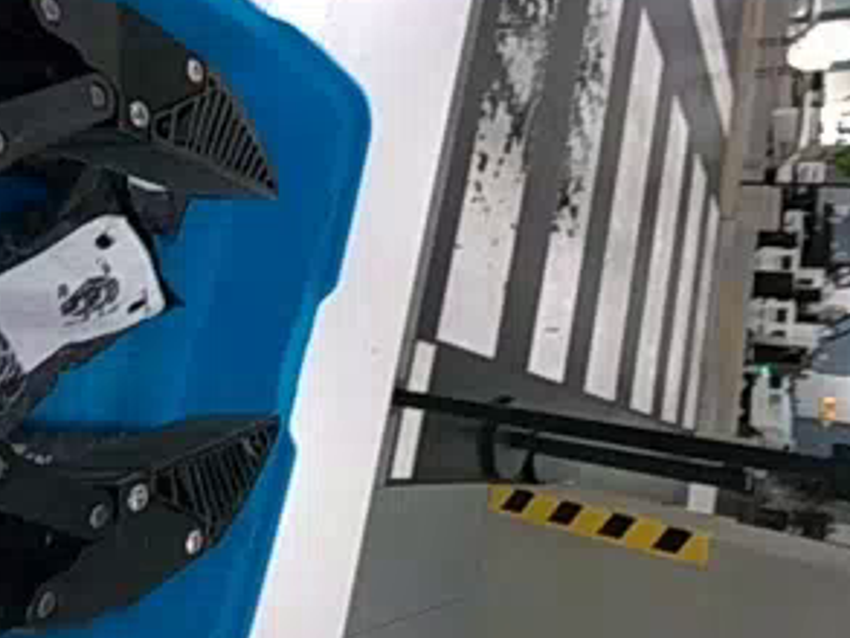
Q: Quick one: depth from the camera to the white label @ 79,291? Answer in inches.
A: 10.6 inches
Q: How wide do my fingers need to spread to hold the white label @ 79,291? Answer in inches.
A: 1.7 inches
